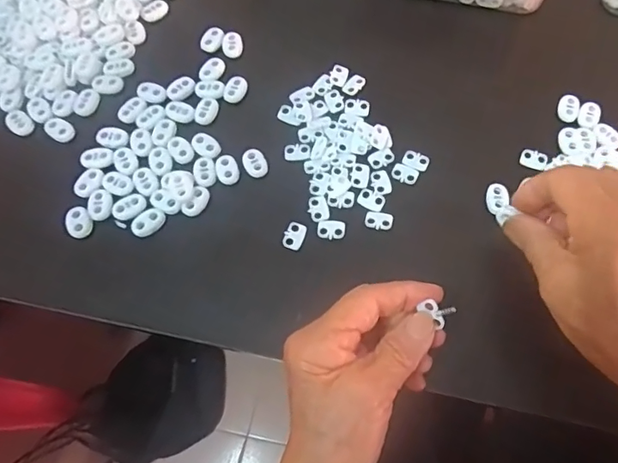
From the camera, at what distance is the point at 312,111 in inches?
14.83

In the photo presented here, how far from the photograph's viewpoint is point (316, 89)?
0.384 m

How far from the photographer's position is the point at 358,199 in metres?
0.347

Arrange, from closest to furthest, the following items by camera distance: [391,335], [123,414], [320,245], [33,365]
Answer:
[391,335], [320,245], [33,365], [123,414]

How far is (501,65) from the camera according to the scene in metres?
0.422

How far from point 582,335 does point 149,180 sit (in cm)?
29.3

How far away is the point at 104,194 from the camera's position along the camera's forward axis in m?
0.368

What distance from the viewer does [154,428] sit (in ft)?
3.367

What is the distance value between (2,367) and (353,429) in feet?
2.625

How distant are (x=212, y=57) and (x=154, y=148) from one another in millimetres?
88

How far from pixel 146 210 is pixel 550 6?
0.359 m

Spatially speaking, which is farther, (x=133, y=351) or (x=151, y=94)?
(x=133, y=351)

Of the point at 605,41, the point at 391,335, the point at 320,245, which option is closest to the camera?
the point at 391,335

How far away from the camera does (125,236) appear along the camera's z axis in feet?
1.175

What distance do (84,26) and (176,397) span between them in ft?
2.599

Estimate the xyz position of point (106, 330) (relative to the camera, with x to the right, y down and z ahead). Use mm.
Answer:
(-374, 185, 1010)

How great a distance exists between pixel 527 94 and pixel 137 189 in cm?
32.8

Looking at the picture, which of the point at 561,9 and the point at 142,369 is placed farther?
the point at 142,369

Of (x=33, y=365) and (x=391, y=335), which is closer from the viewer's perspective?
(x=391, y=335)

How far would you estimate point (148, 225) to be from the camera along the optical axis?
35.6cm

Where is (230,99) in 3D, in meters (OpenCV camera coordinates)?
(-0.058, -0.101, 0.390)

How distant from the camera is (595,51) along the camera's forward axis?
38.9 cm

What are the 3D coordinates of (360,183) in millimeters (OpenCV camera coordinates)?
(38, -34, 352)
